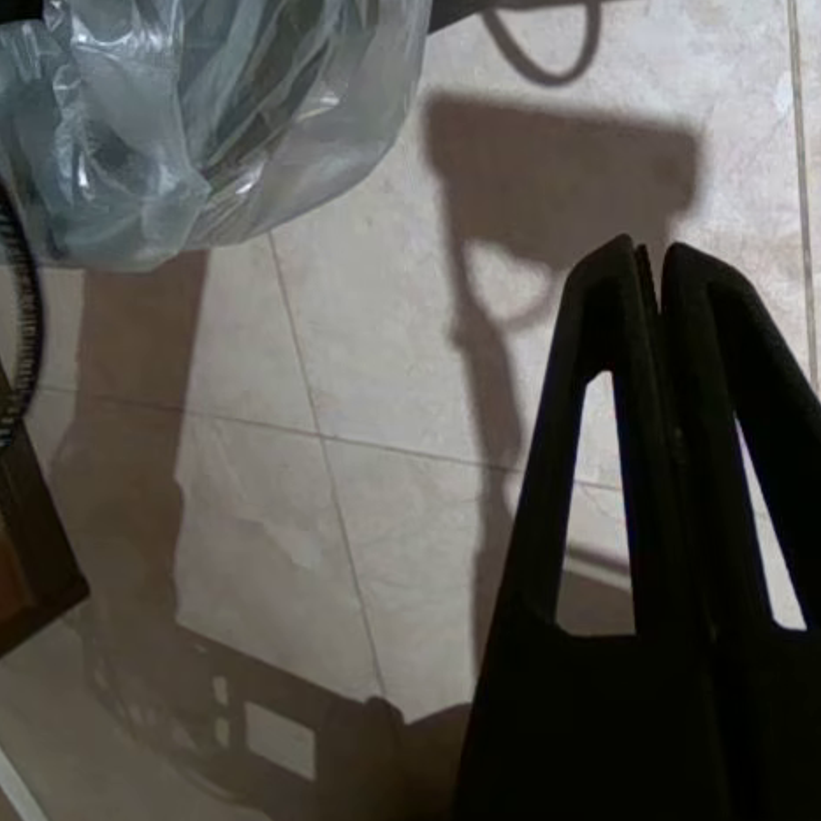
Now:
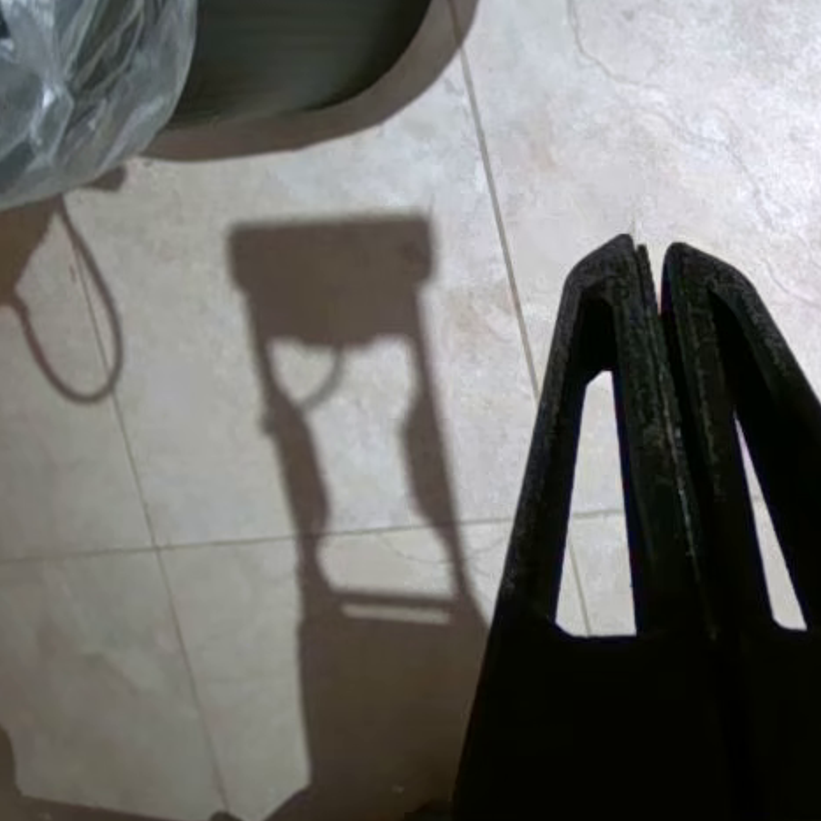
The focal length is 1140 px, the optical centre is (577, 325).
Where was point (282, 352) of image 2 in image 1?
[482, 259]
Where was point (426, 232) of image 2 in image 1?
[693, 152]
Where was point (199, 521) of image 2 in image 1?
[369, 421]
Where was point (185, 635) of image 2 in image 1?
[348, 528]
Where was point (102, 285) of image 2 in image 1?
hidden
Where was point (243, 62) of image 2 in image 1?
out of view
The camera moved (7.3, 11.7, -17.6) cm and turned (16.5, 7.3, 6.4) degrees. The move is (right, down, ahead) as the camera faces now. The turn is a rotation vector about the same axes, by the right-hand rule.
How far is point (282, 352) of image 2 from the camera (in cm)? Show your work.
Match in image 1: (482, 259)
Lens distortion: small
Without the rotation = (482, 259) rotated by (-16.5, -7.3, -6.4) degrees = (340, 614)
Disparity in y = 614 − 352 = 262 px
Pixels from centre = 614 − 325 = 289 px
Depth = (focal length × move down − pixels from centre × move ahead) ÷ disparity = (1140 × 11.7 − 289 × (-17.6)) ÷ 262 = (13338 − (-5086.4)) ÷ 262 = 18424.4 ÷ 262 = 70.3 cm
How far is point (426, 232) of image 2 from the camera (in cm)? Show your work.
Match in image 1: (693, 152)
Lens distortion: small
Without the rotation = (693, 152) rotated by (-16.5, -7.3, -6.4) degrees = (545, 479)
Disparity in y = 479 − 232 = 247 px
Pixels from centre = 479 − 325 = 154 px
Depth = (focal length × move down − pixels from centre × move ahead) ÷ disparity = (1140 × 11.7 − 154 × (-17.6)) ÷ 247 = (13338 − (-2710.4)) ÷ 247 = 16048.4 ÷ 247 = 65.0 cm
